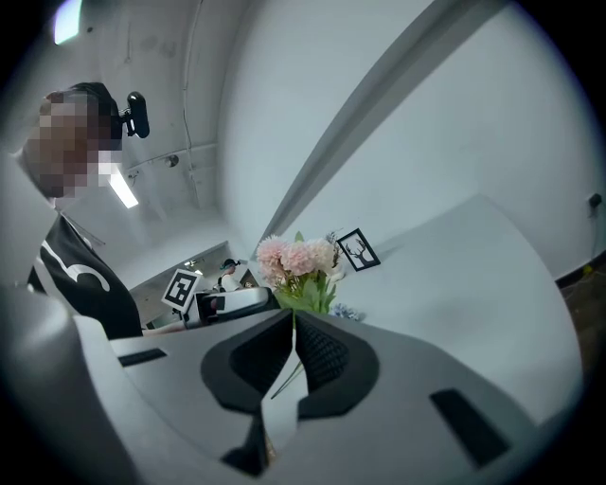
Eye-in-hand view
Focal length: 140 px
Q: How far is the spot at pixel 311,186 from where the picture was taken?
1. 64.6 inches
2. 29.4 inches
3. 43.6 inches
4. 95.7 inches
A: 3
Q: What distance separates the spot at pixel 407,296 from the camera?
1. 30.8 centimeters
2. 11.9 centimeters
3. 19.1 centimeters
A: 1
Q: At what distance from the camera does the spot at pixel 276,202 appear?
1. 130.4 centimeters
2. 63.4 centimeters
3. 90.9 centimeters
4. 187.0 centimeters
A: 1
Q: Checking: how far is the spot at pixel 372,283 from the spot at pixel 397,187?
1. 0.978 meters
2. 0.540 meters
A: 2
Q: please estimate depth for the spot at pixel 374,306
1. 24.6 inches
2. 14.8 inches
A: 2
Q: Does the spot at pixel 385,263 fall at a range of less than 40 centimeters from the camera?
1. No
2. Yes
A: 1
